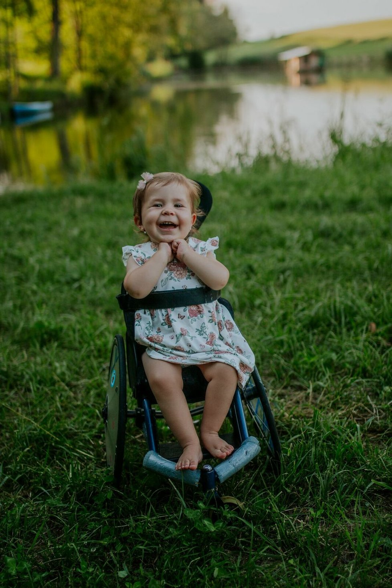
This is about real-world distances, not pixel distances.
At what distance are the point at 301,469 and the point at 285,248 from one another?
2.57 metres

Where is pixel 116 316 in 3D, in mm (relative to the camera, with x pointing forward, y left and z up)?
(3482, 542, -152)

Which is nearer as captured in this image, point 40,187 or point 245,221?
point 245,221

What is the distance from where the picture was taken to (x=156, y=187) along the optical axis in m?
1.99

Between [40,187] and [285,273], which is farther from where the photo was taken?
[40,187]

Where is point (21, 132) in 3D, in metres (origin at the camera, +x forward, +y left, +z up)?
(17.50, 5.93, 5.49)

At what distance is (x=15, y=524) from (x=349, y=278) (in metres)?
2.68

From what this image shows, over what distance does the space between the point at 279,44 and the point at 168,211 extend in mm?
80495

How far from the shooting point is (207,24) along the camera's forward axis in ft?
240

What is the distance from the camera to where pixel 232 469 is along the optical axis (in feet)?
5.88

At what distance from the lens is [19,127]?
19.2 m

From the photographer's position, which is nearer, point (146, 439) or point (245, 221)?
point (146, 439)

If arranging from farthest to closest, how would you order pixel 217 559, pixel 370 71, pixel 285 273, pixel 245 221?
pixel 370 71, pixel 245 221, pixel 285 273, pixel 217 559

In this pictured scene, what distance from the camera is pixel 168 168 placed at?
7305 mm

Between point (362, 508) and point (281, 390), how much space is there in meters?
0.85

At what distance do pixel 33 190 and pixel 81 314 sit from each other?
14.3 ft

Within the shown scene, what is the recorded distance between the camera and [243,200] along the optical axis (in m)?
5.75

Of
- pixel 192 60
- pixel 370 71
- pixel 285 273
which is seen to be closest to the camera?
pixel 285 273

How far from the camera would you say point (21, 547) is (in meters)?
1.69

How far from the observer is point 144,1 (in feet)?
104

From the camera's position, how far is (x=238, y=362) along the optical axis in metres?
1.92

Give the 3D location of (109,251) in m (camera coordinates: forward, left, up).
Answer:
(4.45, 0.75, 0.36)

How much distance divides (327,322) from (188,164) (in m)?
5.69
